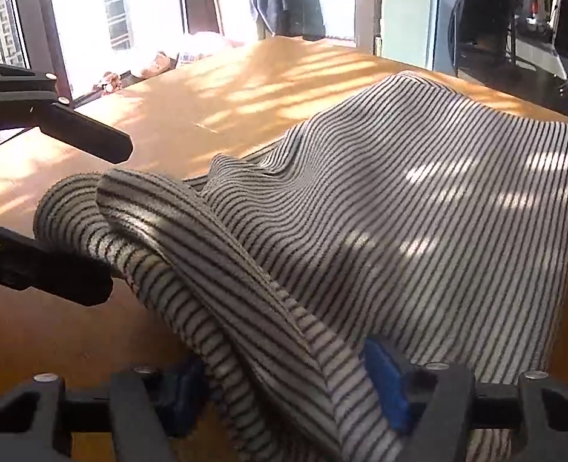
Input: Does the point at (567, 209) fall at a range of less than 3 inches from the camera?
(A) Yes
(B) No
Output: B
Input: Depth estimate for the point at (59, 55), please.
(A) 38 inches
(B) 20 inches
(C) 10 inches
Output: A
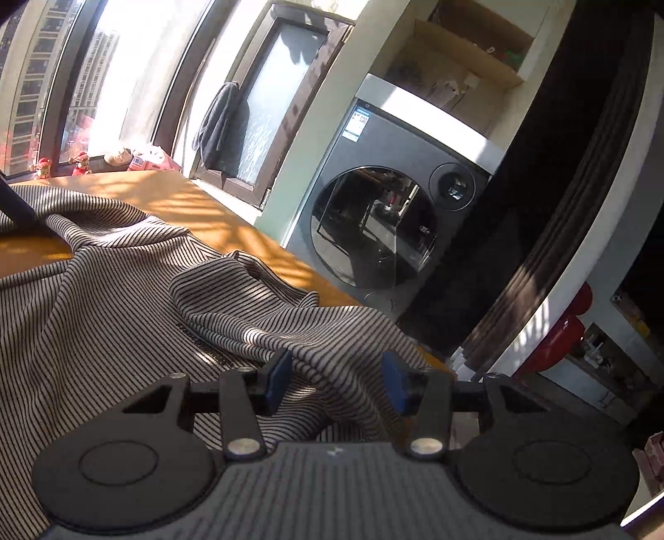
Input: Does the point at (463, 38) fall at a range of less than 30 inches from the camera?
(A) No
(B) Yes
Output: A
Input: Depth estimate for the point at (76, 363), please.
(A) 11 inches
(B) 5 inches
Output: B
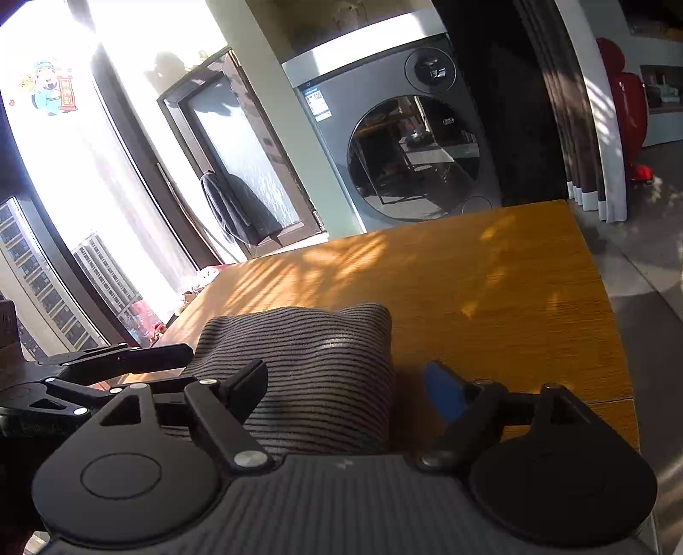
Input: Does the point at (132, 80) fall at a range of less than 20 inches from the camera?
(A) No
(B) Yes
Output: A
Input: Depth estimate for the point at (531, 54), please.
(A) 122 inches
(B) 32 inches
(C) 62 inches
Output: B
